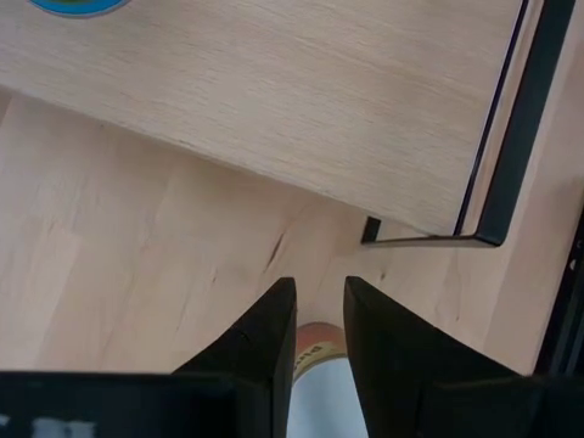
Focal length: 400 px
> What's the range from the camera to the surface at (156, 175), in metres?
0.312
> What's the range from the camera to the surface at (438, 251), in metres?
0.326
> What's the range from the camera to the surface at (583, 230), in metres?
0.341
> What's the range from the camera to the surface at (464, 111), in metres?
0.180
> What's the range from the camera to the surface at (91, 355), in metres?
0.297
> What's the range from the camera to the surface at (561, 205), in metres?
0.342
